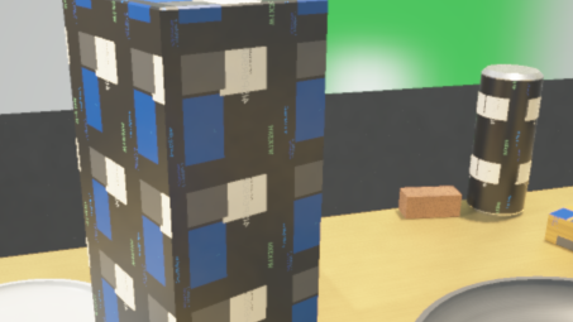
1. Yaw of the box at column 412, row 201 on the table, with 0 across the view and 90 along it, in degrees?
7
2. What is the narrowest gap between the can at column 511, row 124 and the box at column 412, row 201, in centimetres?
1.5
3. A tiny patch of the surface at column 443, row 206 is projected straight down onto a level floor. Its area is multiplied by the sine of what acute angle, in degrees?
0
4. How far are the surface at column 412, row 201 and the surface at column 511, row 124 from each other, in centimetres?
10.9
